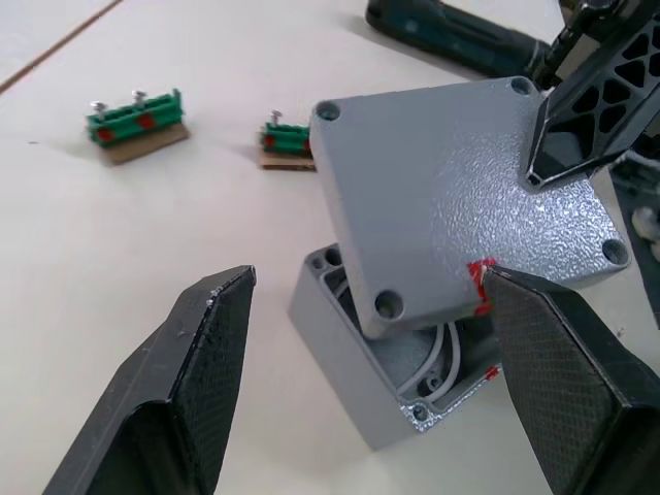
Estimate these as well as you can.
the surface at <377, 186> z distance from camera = 0.12 m
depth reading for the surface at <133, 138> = 0.21 m
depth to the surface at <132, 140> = 0.21 m
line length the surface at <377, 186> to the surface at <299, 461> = 0.10 m
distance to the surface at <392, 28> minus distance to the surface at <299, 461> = 0.18 m
